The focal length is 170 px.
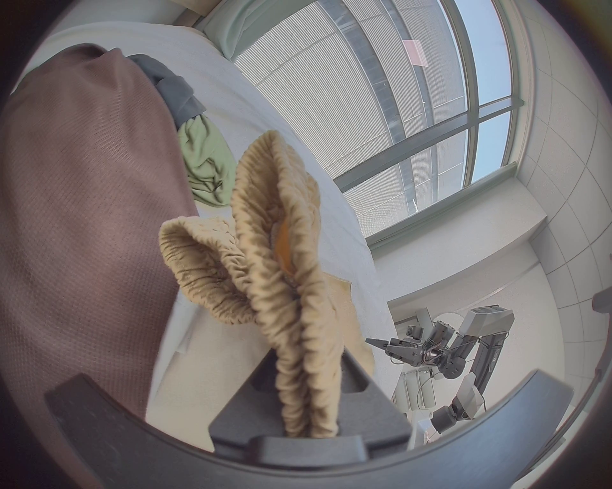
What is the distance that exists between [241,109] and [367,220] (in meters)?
1.846

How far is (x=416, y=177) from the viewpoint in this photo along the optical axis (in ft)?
4.809

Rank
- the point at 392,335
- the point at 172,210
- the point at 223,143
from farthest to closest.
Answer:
the point at 392,335 → the point at 223,143 → the point at 172,210

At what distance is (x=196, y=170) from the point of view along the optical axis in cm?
15.8

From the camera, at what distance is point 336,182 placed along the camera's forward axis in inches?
59.46

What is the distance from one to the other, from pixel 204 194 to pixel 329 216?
0.508m

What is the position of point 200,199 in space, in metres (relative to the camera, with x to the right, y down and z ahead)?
(-0.126, -0.055, 0.175)

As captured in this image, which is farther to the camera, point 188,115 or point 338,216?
point 338,216

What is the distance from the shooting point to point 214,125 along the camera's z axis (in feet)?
0.609

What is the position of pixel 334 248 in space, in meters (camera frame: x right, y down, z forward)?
(0.094, 0.010, 0.532)

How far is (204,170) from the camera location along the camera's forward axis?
0.167m

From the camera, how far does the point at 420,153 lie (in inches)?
48.80

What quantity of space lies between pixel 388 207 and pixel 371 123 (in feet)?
3.270

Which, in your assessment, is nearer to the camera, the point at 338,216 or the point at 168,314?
the point at 168,314

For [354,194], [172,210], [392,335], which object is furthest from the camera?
[354,194]

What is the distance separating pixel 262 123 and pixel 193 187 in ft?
1.447

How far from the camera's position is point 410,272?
1.828m

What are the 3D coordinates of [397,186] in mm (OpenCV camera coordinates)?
(970, -621, 1562)

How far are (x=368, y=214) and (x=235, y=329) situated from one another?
1947 mm

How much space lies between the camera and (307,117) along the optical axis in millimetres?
1000

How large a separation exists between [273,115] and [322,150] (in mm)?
699

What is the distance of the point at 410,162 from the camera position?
132.5cm

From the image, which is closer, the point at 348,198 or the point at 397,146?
the point at 397,146
